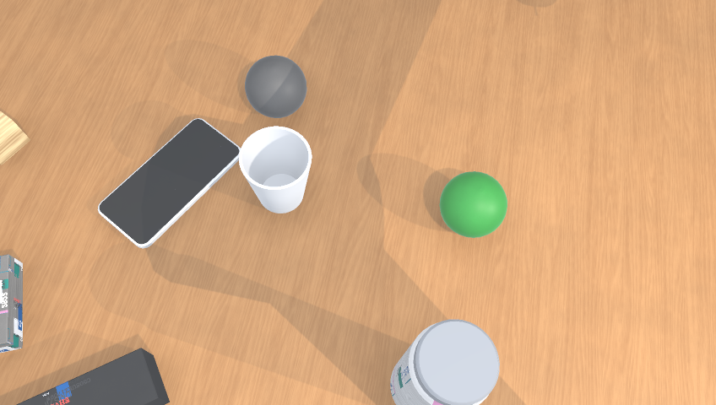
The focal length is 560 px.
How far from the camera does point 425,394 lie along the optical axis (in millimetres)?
395

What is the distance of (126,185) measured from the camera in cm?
58.2

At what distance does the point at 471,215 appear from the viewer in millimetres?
536

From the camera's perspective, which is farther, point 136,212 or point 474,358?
point 136,212

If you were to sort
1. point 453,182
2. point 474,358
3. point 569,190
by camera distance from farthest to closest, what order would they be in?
point 569,190
point 453,182
point 474,358

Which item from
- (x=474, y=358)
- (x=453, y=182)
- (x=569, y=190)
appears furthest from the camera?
(x=569, y=190)

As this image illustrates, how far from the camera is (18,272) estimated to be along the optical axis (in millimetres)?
537

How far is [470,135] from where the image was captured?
64.0 cm

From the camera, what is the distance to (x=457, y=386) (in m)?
0.381

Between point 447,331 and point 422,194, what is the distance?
0.232 m

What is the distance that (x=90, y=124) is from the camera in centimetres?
61.9

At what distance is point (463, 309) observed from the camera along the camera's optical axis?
1.824 feet

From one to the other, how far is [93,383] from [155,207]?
0.180 m

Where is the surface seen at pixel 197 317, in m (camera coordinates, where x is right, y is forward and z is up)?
(-0.153, 0.538, -0.110)

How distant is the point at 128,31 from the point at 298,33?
0.662ft

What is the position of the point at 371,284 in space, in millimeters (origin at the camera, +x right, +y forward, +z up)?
(13, 561, -82)

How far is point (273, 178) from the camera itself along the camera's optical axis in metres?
0.599

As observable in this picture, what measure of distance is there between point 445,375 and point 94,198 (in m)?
0.406

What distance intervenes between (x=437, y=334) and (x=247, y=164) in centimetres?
25.4

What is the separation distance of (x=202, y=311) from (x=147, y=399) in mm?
97

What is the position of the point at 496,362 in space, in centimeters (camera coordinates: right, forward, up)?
(9.6, 38.9, -11.0)

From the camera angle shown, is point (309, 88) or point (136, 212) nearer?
point (136, 212)

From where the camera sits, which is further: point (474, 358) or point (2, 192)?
point (2, 192)
